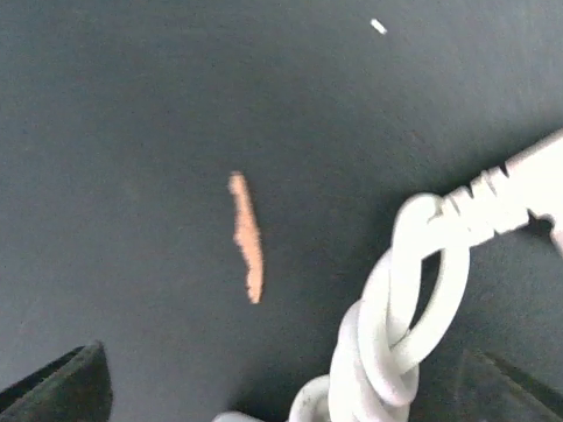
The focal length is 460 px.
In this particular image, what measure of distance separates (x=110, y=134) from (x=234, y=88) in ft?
0.14

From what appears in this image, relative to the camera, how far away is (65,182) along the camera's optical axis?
15.1 centimetres

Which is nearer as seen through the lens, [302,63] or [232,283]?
[302,63]

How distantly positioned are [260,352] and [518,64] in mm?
110

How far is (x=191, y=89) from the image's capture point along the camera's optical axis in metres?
0.13

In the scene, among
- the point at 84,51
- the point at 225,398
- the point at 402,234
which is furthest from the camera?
the point at 225,398

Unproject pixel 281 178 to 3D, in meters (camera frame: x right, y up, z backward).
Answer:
(0.000, 0.009, -0.127)

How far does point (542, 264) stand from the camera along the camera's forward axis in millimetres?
113

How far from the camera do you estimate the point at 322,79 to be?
0.378 feet

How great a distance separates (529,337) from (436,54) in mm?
77

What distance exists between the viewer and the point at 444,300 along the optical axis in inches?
4.20

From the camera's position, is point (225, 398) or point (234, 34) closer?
point (234, 34)

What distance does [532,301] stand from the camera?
0.12 metres

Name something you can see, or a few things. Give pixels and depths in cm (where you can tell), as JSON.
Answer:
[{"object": "tabletop", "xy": [84, 108], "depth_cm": 14.0}, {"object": "knotted cord", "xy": [392, 342]}]

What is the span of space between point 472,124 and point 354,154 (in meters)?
0.03

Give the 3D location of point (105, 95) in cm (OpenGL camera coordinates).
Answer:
(-5.2, 3.4, -13.6)

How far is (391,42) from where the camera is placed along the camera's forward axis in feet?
0.35

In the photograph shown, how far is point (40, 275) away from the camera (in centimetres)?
16.9
